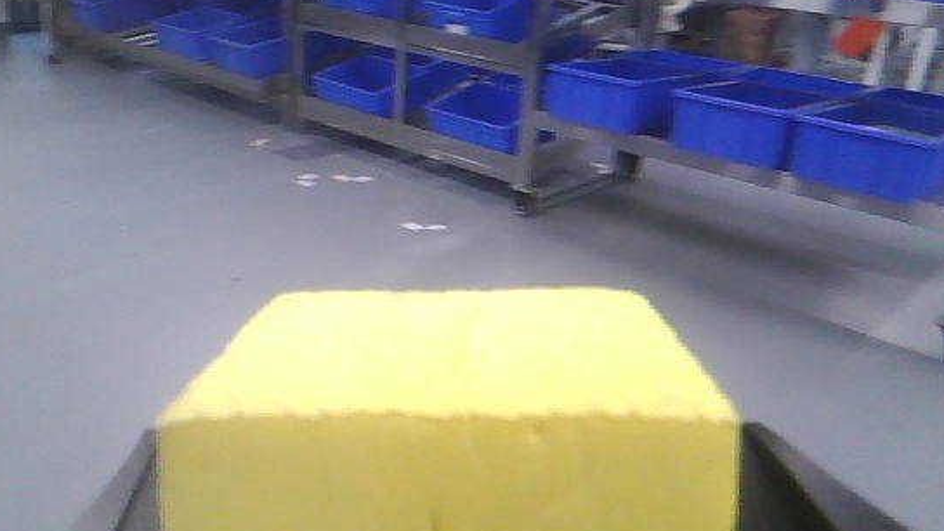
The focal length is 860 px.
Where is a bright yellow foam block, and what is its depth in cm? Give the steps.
Location: (462, 491)
Opposite edges: (162, 492), (736, 492)
Span in the image = 736 - 162 = 574 px
True span ≈ 5.5 cm
Depth = focal length * true span / span in the image = 860 * 5.5 / 574 = 8.2 cm
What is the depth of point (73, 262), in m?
2.23
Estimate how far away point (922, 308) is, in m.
2.10
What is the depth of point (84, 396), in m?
1.83
